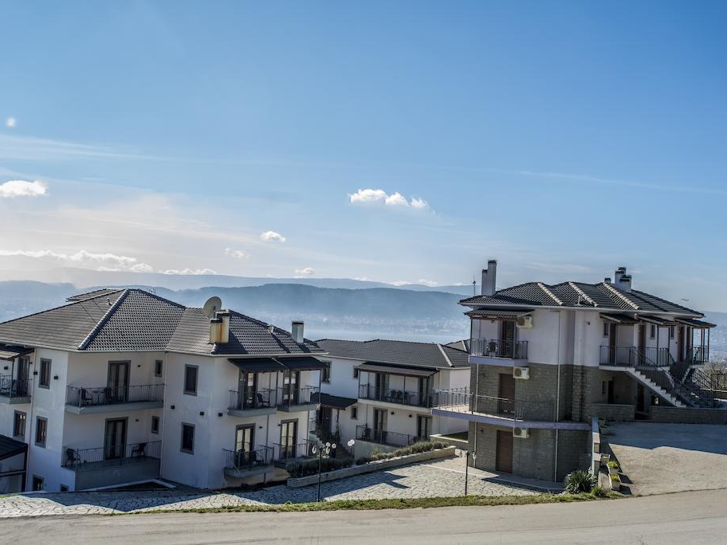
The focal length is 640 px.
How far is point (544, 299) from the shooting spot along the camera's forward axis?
28.7 meters

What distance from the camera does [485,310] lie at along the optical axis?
3025cm

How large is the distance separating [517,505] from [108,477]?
17990mm

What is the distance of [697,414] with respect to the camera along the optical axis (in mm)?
27512

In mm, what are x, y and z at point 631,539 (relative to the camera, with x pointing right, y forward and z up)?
(5775, 13577, -5761)

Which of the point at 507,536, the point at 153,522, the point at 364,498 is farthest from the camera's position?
the point at 364,498

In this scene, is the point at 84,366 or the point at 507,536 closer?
the point at 507,536

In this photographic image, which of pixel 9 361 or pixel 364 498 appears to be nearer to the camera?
pixel 364 498

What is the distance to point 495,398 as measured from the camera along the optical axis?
96.3 feet

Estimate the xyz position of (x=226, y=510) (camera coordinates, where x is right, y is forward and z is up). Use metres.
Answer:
(-4.06, 18.94, -7.08)

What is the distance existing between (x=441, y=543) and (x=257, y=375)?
17.0 m

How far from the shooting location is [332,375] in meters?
44.6

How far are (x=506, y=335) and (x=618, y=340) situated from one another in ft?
17.3

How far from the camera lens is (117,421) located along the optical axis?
94.4ft

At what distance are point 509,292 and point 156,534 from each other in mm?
19959

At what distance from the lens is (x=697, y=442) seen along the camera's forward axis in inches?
923

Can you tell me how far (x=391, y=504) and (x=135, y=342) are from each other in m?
16.1

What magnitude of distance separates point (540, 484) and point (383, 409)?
1574 cm

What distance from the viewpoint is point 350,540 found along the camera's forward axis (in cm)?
1463

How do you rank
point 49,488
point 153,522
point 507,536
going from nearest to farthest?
point 507,536
point 153,522
point 49,488

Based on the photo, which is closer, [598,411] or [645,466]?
[645,466]

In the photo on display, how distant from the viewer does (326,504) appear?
1878cm

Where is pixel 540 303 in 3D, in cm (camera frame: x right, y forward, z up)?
(789, 2826, -142)
